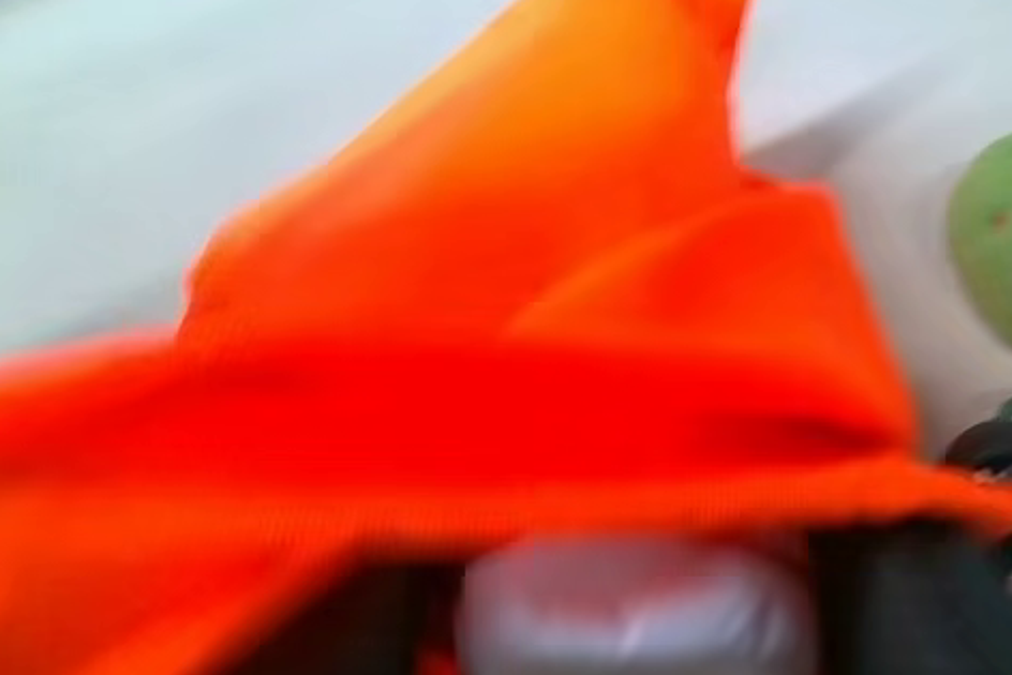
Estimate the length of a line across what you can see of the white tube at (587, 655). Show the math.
Physical size ≈ 3.2 cm
Opposite edges: (457, 655), (815, 655)
Apparent size = 815 - 457 = 358 px
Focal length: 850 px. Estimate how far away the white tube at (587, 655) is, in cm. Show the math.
Distance from the camera = focal length · physical size / apparent size = 850 · 3.2 / 358 = 7.6 cm
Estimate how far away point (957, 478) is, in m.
0.074
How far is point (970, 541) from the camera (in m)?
0.071
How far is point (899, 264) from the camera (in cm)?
17.2
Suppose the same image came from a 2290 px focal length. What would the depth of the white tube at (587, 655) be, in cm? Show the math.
Distance from the camera = focal length · physical size / apparent size = 2290 · 3.2 / 358 = 20.5 cm
